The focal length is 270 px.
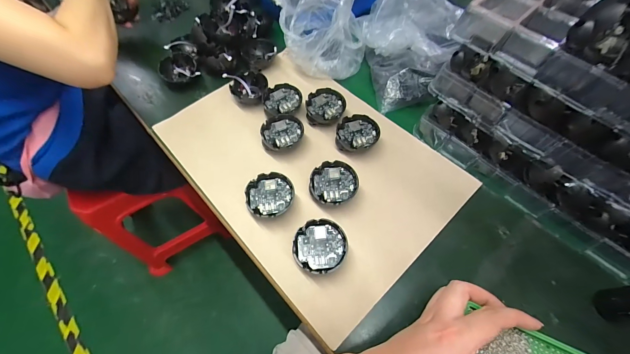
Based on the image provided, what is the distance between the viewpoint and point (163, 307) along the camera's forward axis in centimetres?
103.8

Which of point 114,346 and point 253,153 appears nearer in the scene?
point 253,153

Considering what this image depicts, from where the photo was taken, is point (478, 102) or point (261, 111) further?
point (261, 111)

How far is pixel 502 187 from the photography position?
426 millimetres

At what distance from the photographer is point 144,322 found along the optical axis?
1.015m

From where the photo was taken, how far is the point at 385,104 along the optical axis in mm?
509

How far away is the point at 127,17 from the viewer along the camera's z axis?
1.885 feet

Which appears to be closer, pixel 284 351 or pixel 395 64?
pixel 284 351

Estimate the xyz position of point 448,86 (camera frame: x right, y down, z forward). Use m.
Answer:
(0.197, -0.133, 0.393)

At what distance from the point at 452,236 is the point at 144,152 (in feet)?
2.260

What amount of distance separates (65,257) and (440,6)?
156.7cm

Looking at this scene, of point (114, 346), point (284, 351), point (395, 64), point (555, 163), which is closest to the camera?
point (555, 163)

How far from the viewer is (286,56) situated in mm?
580

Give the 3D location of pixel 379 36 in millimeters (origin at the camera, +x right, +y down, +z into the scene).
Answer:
(123, -266, 506)

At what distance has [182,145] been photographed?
0.478 m

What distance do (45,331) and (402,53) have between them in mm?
1494

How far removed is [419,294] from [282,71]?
47.9 cm

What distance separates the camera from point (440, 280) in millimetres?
357

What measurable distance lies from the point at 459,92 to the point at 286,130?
10.86 inches

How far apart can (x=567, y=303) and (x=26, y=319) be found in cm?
161.2

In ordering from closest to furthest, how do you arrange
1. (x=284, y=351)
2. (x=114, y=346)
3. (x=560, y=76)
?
(x=560, y=76), (x=284, y=351), (x=114, y=346)

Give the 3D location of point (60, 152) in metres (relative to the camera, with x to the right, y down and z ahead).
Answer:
(-0.530, -0.051, 0.557)

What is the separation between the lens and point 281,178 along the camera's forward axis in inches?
16.12
